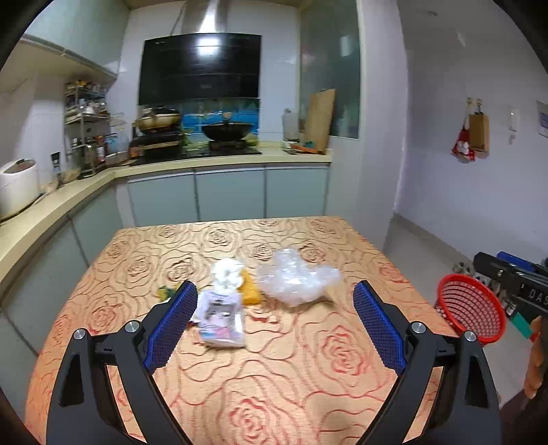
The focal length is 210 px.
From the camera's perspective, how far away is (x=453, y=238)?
1520mm

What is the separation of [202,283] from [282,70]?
5.320 feet

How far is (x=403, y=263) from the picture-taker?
4.909ft

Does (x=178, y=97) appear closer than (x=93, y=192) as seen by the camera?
No

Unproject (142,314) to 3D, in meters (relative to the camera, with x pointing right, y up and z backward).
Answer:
(-0.196, -0.131, -0.252)

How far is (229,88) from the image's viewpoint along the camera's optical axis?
46.76 inches

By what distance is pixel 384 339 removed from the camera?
69 millimetres

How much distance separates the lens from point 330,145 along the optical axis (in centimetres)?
111.1

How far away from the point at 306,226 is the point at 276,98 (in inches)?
51.03

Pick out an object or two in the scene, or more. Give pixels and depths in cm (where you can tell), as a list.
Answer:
- white tissue (228,272): 28.2 cm
- table (308,377): 19.2 cm
- flat packet (223,317): 22.2 cm
- crumpled clear bag (296,281)

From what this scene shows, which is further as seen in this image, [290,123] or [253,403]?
[290,123]

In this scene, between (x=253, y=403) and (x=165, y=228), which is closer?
(x=253, y=403)

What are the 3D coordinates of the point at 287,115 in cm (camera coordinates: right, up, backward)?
(10.2, 84.3, -143.2)

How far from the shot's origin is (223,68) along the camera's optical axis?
3.591ft

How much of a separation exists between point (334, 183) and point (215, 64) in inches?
44.10

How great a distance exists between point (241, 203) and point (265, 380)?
966 mm

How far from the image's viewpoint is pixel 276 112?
1438mm

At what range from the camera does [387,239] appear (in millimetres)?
1860
